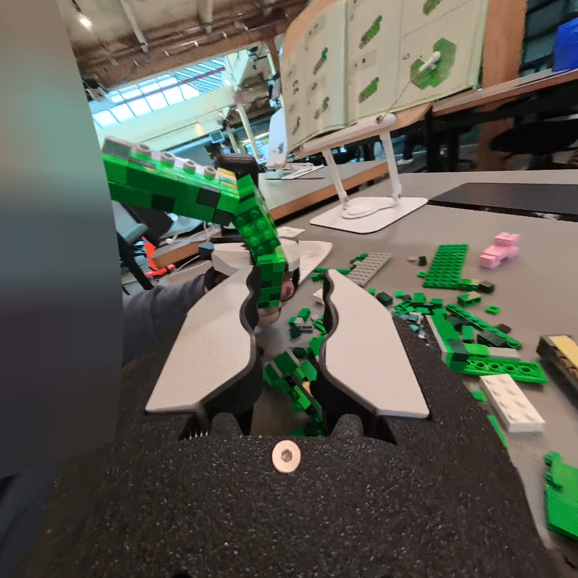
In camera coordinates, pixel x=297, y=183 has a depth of 91.8 cm.
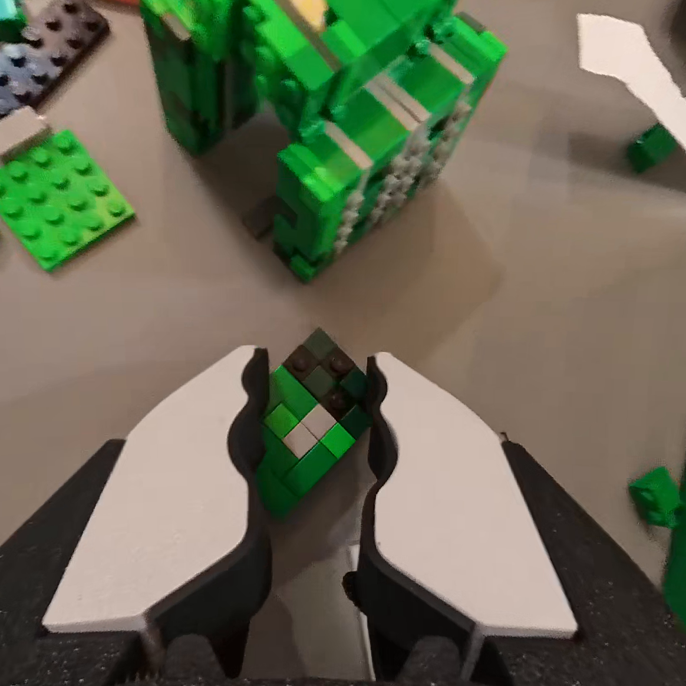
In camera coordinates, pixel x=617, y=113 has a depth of 20.5 cm.
